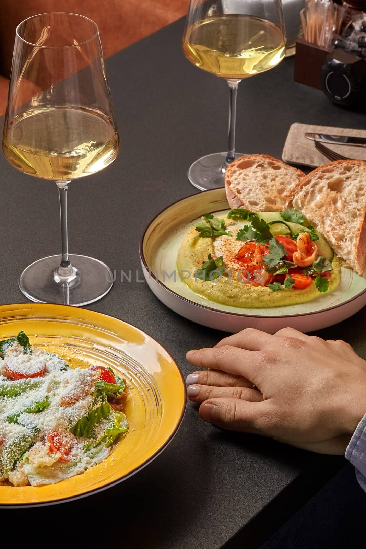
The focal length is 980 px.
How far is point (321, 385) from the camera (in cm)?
71.5
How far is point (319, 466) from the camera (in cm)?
72.8
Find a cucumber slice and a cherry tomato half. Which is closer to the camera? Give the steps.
Cucumber slice: at (294, 230), depth ≈ 87.6 cm
Cherry tomato half: at (24, 375), depth ≈ 70.2 cm
Compare the depths: 70.2 < 87.6
Answer: cherry tomato half
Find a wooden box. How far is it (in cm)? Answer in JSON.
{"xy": [309, 63], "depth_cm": 117.5}
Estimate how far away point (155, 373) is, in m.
0.721
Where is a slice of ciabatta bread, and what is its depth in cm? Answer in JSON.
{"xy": [260, 183], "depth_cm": 94.4}
